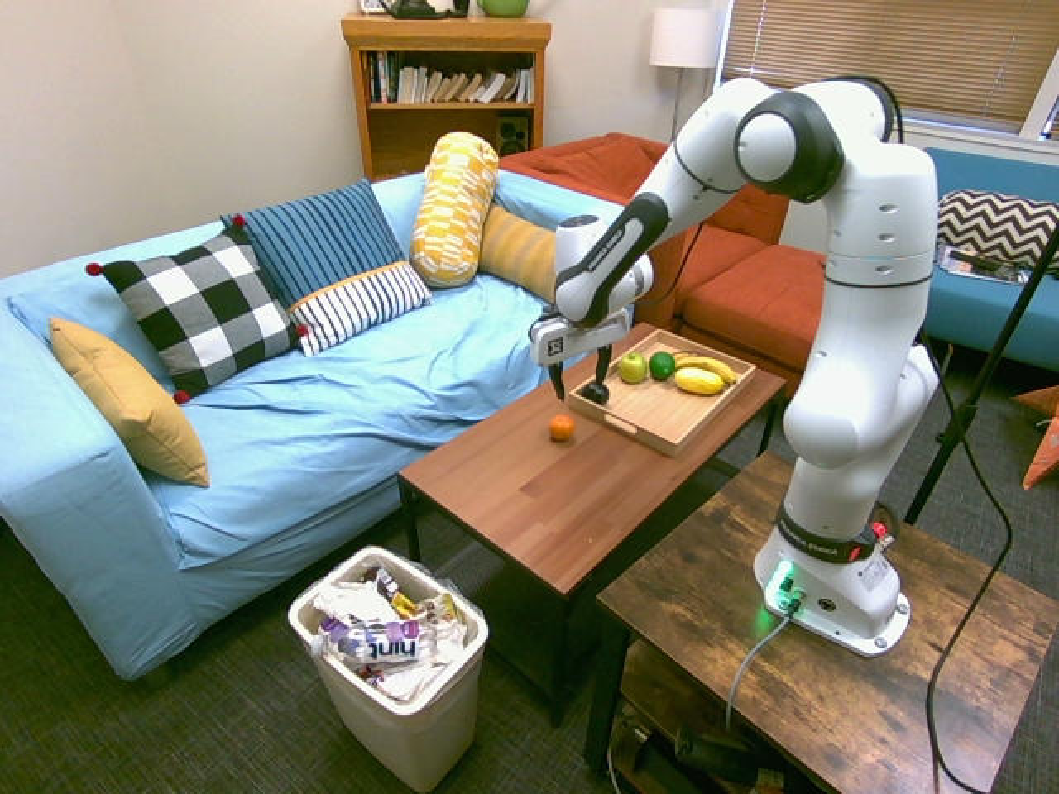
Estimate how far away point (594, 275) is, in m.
0.966
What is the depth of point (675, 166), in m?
0.850
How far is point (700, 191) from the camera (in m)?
0.851
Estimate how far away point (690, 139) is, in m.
0.817
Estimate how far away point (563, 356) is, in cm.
120.5
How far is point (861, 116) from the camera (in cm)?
71.7
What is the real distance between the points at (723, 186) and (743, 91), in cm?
11.3
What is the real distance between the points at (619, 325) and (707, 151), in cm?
45.9
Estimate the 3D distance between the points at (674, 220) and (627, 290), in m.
0.174
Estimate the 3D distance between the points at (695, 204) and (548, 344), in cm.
39.4
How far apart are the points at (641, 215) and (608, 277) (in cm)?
10.5
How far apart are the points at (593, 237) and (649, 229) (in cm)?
19.5
